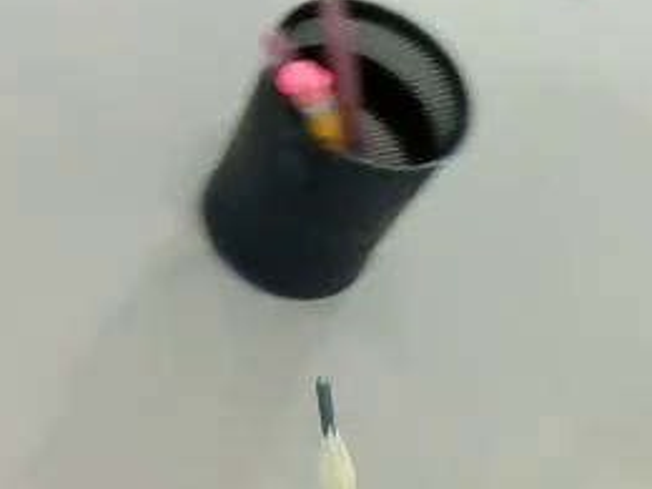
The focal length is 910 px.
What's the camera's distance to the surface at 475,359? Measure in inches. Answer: about 16.0 inches
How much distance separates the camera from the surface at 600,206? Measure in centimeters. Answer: about 49.0 centimeters
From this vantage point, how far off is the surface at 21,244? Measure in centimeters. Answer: about 36.1 centimeters
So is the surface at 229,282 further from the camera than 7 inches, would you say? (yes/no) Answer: yes
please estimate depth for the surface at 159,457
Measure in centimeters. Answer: about 33.5 centimeters
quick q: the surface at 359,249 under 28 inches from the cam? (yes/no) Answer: yes
